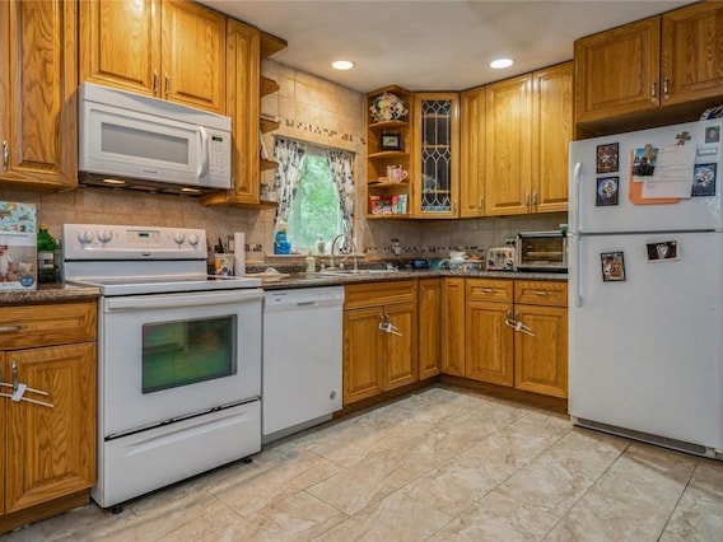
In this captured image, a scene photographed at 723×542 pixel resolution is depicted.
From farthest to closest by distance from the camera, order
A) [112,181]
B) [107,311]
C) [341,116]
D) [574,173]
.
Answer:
[341,116] → [574,173] → [112,181] → [107,311]

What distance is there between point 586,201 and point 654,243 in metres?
0.42

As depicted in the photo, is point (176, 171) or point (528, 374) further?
point (528, 374)

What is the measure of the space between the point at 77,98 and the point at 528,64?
2891mm

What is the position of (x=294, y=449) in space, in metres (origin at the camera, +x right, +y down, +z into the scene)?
(-0.35, 0.93, 2.49)

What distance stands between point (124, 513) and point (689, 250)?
2.84m

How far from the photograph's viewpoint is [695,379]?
245 cm

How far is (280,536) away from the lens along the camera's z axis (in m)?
1.74

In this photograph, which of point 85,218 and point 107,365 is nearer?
point 107,365

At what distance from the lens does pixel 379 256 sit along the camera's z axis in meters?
4.13

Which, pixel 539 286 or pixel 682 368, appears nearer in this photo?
pixel 682 368

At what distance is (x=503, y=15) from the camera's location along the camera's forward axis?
2.74 metres

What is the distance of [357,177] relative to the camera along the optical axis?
3.95 metres

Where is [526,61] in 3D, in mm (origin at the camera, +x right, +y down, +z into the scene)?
(1156, -1472, 3407)

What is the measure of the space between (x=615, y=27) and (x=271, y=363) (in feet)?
9.13

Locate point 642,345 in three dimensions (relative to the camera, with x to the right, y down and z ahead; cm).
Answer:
(150, 40, 261)

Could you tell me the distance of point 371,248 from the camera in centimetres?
407

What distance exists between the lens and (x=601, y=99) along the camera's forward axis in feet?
9.67

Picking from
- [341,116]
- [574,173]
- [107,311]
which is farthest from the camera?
[341,116]

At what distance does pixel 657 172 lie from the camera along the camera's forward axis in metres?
2.51

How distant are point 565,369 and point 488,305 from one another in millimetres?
640

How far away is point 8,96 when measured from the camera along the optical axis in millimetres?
1931

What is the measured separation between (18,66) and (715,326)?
3.38 meters
